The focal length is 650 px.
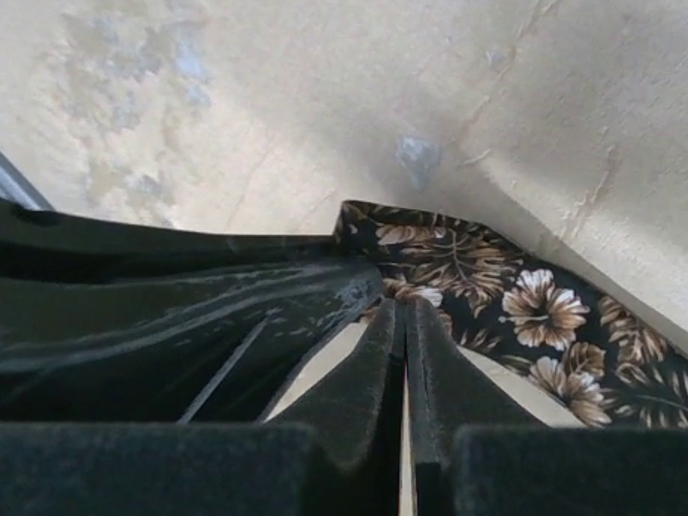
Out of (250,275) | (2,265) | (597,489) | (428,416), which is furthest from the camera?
(250,275)

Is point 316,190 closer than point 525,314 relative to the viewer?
No

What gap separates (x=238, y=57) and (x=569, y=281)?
0.461ft

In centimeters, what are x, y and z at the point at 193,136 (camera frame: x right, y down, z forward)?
(-6.1, -5.0, 27.2)

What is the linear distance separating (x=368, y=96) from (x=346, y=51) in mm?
15

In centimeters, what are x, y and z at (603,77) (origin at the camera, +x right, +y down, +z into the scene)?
(6.4, -4.4, 15.2)

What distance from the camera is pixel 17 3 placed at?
325mm

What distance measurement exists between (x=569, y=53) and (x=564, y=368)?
86mm

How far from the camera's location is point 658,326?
0.167 meters

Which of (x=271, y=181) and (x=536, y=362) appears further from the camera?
(x=271, y=181)

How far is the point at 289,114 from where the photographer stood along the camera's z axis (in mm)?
229

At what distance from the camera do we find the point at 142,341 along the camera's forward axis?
4.86 inches

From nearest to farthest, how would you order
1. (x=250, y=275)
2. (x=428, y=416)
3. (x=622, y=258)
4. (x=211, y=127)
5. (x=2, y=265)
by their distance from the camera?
(x=428, y=416) → (x=2, y=265) → (x=250, y=275) → (x=622, y=258) → (x=211, y=127)

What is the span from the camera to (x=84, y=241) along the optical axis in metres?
0.135

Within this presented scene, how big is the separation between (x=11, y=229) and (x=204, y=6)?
0.460 ft

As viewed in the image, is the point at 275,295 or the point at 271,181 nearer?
the point at 275,295

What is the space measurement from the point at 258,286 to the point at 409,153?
7.9cm

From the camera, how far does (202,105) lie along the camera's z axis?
0.853ft

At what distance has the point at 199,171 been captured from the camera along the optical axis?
27.8 centimetres

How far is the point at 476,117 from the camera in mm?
180

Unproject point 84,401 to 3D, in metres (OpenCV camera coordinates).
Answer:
(-0.048, 0.027, 0.127)

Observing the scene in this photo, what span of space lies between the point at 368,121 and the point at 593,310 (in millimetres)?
90

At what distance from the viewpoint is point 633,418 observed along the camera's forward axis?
170 millimetres
